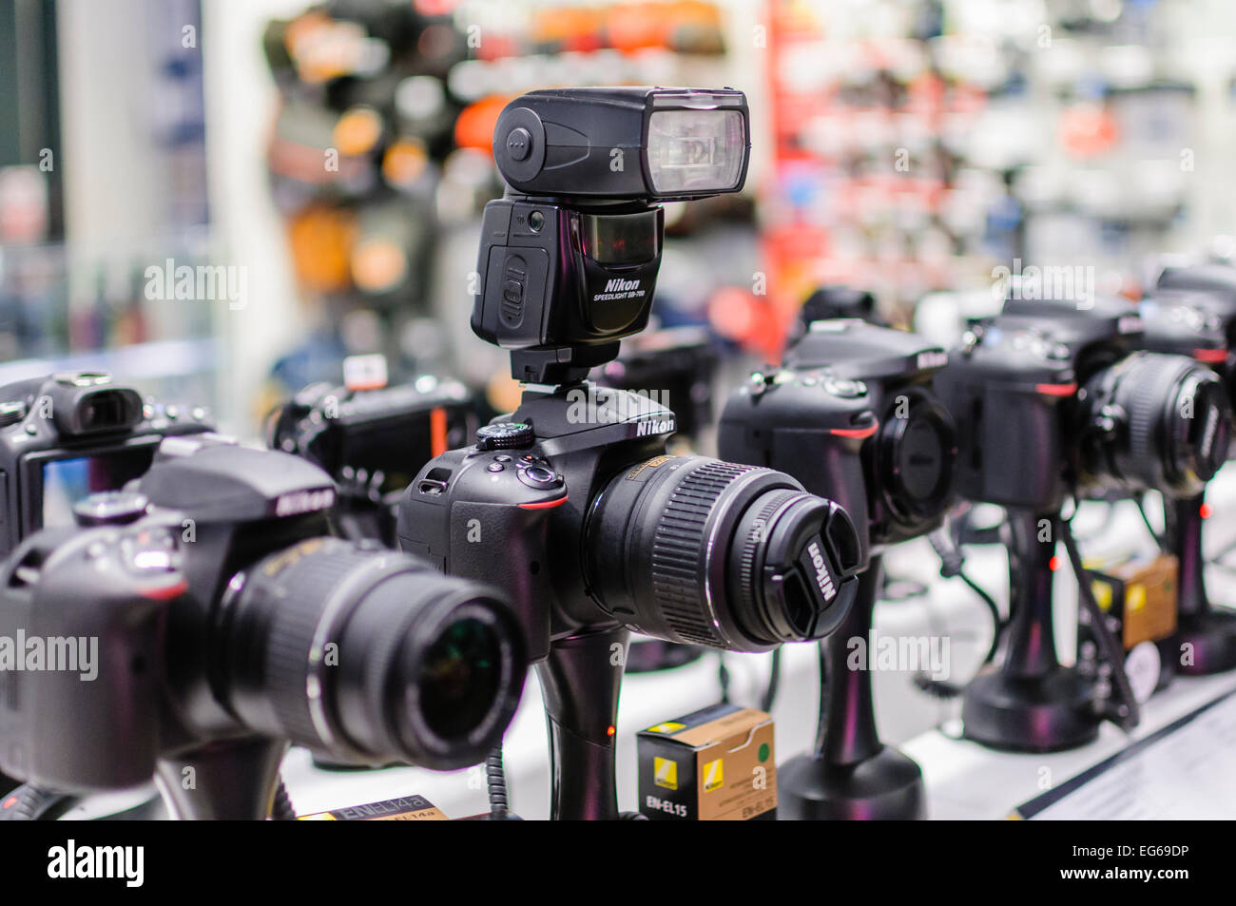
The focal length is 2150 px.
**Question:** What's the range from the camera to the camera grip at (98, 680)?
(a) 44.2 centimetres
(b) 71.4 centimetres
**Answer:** b

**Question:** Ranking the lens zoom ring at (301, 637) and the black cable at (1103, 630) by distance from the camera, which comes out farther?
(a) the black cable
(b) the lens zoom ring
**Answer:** a

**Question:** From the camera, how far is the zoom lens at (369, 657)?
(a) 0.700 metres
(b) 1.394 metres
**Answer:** a

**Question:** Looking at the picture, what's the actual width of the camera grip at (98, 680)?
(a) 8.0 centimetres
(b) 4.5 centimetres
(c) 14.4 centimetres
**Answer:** b

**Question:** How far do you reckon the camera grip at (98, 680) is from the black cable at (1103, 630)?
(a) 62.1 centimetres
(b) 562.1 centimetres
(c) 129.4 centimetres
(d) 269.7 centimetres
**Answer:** a

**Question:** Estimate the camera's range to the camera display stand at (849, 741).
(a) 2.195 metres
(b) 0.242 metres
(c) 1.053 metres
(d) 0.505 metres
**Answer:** c

